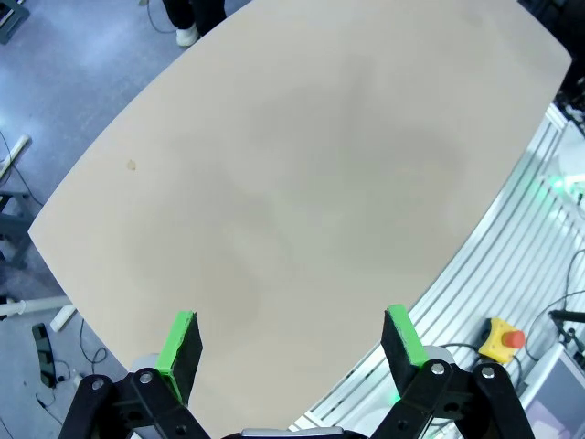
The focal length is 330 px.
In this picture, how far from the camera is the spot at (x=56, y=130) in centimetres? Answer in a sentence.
That's 148.0 cm.

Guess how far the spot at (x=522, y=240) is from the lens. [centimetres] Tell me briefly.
64.1 cm.

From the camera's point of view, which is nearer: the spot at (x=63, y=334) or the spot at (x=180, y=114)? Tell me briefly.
Closer: the spot at (x=180, y=114)

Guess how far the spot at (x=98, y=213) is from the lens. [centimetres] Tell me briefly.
Looks like 51.6 cm.

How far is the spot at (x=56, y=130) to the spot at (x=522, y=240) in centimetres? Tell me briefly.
211.3 cm

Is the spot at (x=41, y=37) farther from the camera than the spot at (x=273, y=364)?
Yep

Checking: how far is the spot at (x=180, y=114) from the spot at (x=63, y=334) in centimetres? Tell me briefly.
Around 150.1 cm.

